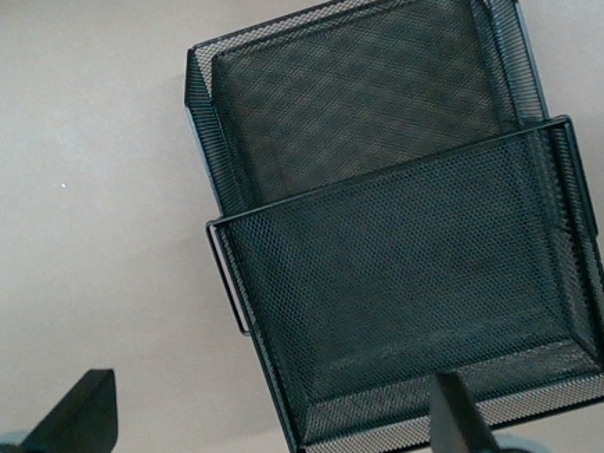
[INFO] the tray seen at <420, 258> sideways distance from gripper: 4.6in to the right.
[INFO] the tray seen at <420, 258> depth along approach from the jaw tips: 13.8in.
